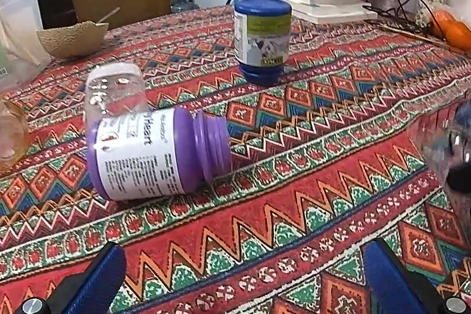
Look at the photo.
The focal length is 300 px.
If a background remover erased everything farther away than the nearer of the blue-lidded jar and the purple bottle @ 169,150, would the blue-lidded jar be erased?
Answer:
yes
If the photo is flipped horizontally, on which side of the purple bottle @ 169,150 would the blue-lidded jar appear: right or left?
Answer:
left
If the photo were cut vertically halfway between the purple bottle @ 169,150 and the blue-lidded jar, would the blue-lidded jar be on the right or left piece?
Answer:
right
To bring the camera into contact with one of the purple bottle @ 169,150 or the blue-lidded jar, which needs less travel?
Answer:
the purple bottle
